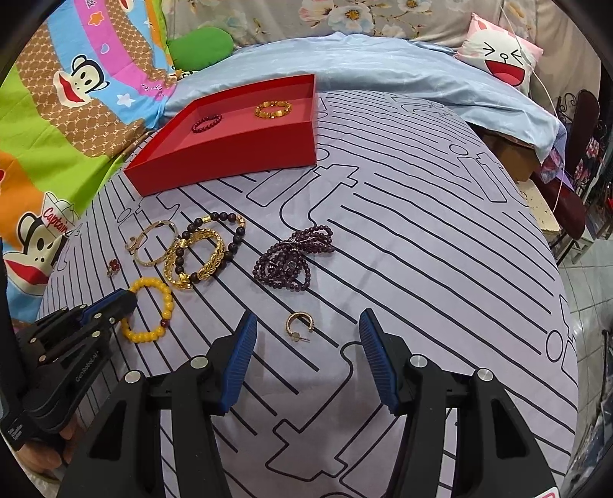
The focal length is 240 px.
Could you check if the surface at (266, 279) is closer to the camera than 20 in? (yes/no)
Yes.
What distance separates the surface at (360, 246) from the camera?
6.7 in.
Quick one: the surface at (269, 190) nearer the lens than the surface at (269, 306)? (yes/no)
No.
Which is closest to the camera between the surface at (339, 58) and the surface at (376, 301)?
The surface at (376, 301).
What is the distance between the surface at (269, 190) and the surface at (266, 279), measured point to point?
3.8 in.
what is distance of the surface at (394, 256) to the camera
6.4 in.
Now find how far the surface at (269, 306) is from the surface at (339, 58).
26.1 in.
